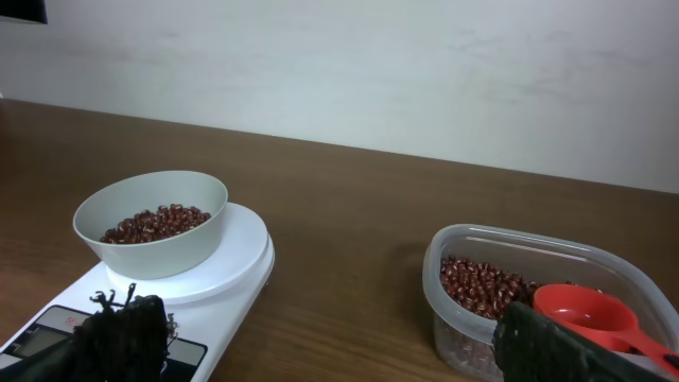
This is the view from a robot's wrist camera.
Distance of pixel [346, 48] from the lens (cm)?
56.8 centimeters

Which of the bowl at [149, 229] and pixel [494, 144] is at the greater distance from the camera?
pixel [494, 144]

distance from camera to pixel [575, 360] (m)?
0.065 meters

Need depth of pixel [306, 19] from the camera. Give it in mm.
565 millimeters

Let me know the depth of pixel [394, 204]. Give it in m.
0.477 meters

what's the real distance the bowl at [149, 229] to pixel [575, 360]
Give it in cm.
33.6 centimeters

